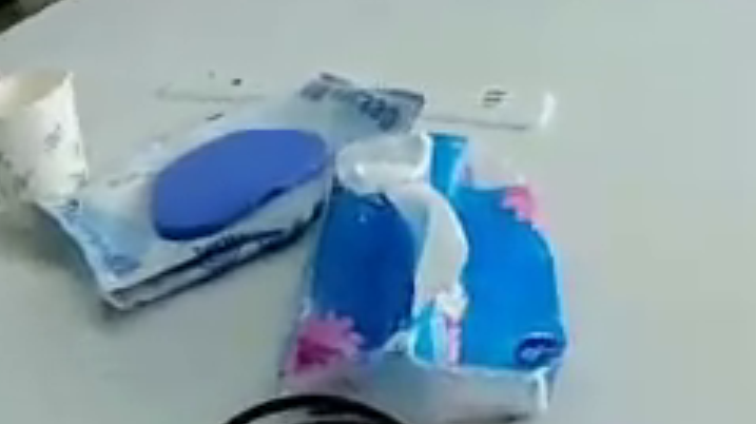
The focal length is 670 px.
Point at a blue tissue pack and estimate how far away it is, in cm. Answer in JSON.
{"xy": [434, 327], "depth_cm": 23.9}
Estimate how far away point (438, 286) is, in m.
0.238
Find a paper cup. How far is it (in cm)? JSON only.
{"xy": [20, 121], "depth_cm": 32.9}
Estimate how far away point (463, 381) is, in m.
0.229
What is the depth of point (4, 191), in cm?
35.7
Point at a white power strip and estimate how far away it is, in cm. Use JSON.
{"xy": [498, 106], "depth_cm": 43.5}
